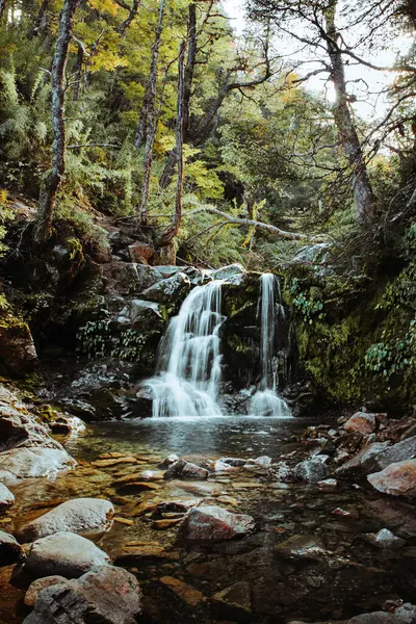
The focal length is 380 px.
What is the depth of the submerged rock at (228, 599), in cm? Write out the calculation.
Endpoints: (210, 601), (251, 601)
Real span ≈ 21.8 cm
Span in the image = 251 - 210 = 41 px
Depth = focal length * real span / span in the image = 380 * 21.8 / 41 = 202.0 cm
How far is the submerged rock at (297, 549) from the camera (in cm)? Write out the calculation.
Endpoints: (274, 547), (325, 549)
Real span ≈ 34.6 cm
Span in the image = sqrt((325 - 274)^2 + (549 - 547)^2) = 51 px
Depth = focal length * real span / span in the image = 380 * 34.6 / 51 = 257.8 cm
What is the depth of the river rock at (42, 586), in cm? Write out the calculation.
Endpoints: (25, 605), (63, 576)
Real span ≈ 24.7 cm
Span in the image = sqrt((63 - 25)^2 + (605 - 576)^2) = 48 px
Depth = focal length * real span / span in the image = 380 * 24.7 / 48 = 195.5 cm
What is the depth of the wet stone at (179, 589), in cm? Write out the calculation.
Endpoints: (161, 577), (201, 602)
Real span ≈ 26.1 cm
Span in the image = sqrt((201 - 161)^2 + (602 - 577)^2) = 47 px
Depth = focal length * real span / span in the image = 380 * 26.1 / 47 = 211.0 cm
